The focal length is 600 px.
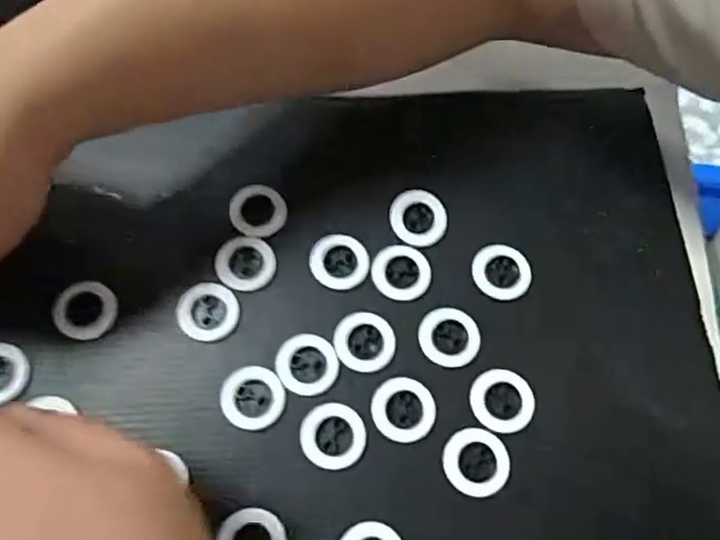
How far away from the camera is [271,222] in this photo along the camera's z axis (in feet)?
1.014

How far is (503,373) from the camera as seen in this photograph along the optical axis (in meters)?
0.278

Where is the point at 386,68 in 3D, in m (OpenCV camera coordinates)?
(0.013, -0.095, 0.283)

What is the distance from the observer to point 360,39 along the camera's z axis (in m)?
0.273

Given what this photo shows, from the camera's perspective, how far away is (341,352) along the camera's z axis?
0.931 ft

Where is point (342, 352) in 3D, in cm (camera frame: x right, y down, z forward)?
(-0.8, 4.0, 28.4)

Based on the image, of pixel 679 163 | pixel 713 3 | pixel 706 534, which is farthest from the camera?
pixel 679 163

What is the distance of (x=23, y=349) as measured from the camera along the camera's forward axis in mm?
286

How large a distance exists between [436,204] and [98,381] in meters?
0.185

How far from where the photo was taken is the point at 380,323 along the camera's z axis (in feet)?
0.942

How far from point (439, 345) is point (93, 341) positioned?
167 mm

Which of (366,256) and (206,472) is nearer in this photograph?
(206,472)

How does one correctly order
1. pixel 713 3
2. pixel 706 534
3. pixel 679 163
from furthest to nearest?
pixel 679 163
pixel 706 534
pixel 713 3

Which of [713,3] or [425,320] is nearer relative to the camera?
[713,3]

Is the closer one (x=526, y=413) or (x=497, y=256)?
(x=526, y=413)

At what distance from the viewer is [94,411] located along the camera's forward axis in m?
0.277

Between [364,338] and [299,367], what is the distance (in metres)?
0.034

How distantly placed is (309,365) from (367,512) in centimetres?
7.0

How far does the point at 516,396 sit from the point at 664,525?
3.50 inches

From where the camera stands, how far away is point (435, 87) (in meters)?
0.343

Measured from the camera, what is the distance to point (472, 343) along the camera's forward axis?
0.284 m

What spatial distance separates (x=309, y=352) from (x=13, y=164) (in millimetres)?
143

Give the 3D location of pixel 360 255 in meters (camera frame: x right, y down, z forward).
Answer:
(0.000, -0.007, 0.299)
